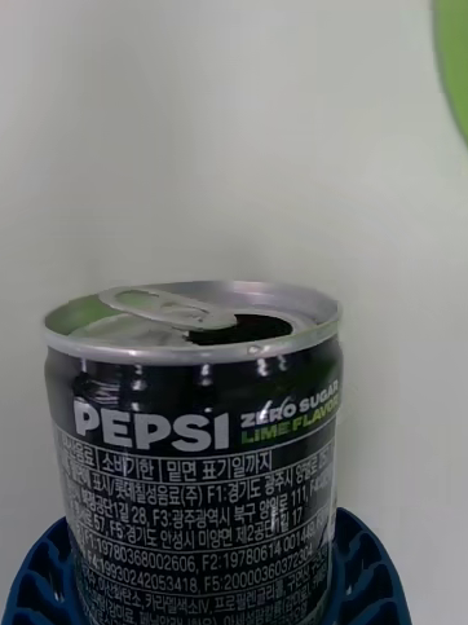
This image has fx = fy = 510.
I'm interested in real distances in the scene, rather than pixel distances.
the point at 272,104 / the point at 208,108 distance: 0.02 metres
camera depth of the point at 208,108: 0.16 metres
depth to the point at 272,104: 0.17 metres
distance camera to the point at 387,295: 0.16 metres
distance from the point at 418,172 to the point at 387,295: 0.04 metres
